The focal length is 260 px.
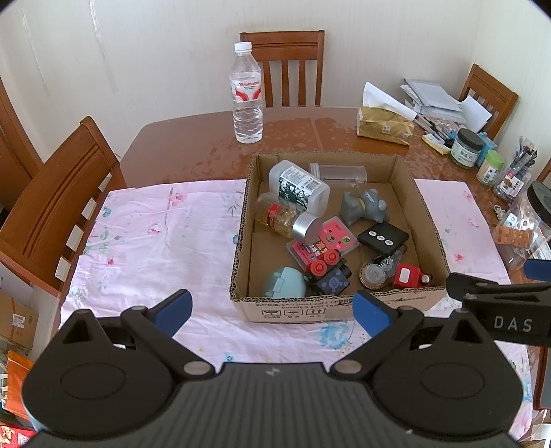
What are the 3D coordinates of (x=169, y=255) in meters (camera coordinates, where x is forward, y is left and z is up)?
(0.362, 0.154, -0.036)

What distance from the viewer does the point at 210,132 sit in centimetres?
57.4

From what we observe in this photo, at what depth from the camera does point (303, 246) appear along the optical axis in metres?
0.334

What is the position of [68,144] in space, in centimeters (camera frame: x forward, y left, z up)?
(41.3, 45.7, 19.5)

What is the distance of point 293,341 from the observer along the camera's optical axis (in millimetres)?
287

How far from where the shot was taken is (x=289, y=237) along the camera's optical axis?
1.084 feet

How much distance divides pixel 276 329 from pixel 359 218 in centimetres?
19.4

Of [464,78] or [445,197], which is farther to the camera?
[464,78]

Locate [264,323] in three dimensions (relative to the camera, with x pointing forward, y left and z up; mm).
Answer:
(301, 10, -113)

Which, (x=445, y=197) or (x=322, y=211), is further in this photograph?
(x=445, y=197)

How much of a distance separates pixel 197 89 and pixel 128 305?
1.185 meters

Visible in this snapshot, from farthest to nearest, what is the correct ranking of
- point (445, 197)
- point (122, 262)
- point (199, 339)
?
point (445, 197), point (122, 262), point (199, 339)

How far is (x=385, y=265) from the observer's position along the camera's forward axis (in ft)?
1.016

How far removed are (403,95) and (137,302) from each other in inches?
60.16

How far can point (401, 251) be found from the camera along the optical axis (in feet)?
1.052

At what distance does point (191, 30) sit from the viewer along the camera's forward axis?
874mm

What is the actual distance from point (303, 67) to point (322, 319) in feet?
3.759

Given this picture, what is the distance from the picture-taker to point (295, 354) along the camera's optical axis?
0.909ft

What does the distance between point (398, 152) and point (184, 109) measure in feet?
3.755

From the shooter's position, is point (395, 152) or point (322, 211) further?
point (395, 152)

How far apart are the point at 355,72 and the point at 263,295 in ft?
4.169

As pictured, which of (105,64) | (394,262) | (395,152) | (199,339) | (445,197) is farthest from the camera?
(105,64)

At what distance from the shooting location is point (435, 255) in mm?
277
